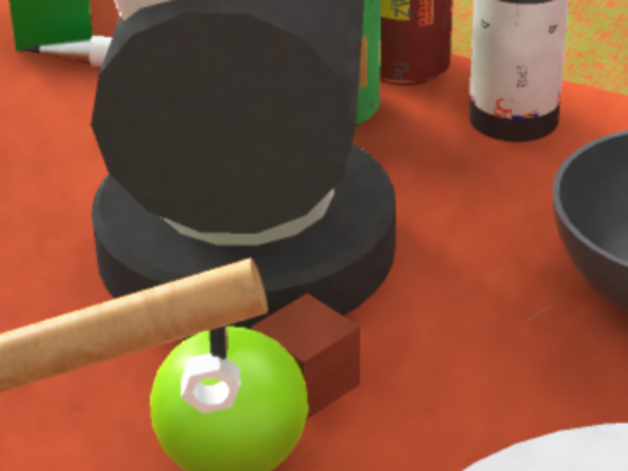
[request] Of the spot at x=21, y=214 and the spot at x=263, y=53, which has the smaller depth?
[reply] spot at x=263, y=53
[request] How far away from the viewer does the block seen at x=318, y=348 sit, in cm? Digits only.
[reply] 63.9
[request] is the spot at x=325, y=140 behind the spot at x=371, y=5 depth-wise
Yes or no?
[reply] No.
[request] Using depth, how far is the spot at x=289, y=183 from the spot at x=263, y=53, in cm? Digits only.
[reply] 6.3
